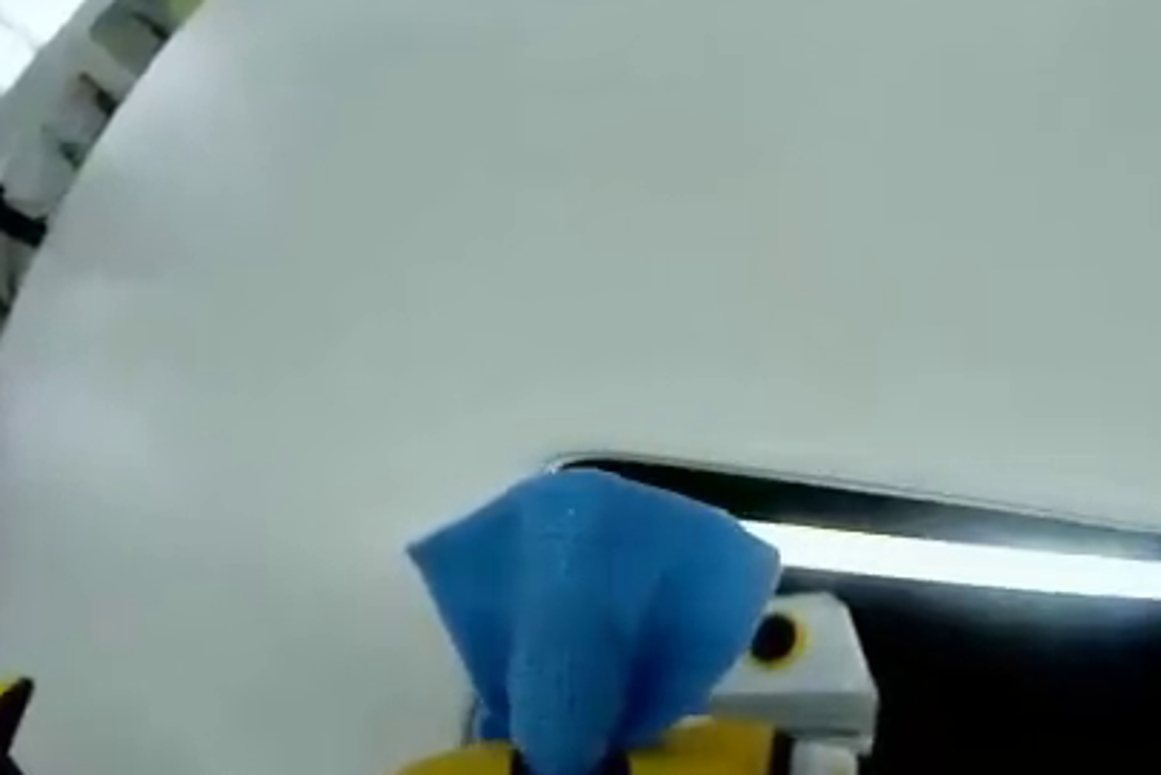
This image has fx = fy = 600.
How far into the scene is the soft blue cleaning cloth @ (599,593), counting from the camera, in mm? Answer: 103 mm
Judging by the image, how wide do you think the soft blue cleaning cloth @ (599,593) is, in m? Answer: 0.058 m
